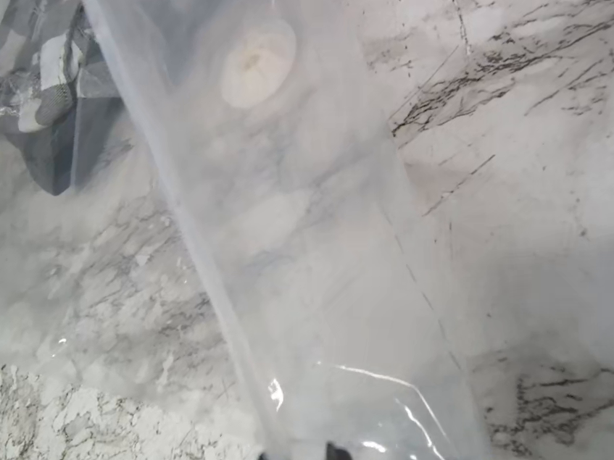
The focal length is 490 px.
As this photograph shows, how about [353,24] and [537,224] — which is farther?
[353,24]

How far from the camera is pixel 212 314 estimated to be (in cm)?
24.4

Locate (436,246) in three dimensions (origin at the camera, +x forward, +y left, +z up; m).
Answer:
(0.190, -0.050, -0.005)

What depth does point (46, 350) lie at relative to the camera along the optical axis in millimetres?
315

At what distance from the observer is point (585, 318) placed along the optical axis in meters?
0.155

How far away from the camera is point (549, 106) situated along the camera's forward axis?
18.1 cm

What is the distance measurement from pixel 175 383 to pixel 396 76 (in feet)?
0.575

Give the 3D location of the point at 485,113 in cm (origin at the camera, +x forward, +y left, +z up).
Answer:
(19.5, -7.2, 4.4)

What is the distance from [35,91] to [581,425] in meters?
0.355

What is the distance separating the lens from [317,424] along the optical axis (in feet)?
0.630

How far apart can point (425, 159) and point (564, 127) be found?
2.06 inches

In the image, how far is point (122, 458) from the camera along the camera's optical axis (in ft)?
0.817

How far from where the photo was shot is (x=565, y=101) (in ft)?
0.585

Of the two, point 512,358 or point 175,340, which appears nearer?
point 512,358

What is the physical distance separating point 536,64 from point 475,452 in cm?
13.6

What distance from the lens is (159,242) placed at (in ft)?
0.935

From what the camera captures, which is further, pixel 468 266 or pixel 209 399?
pixel 209 399

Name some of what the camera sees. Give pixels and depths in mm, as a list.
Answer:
- black-and-white checked shirt (33,32): 358 mm
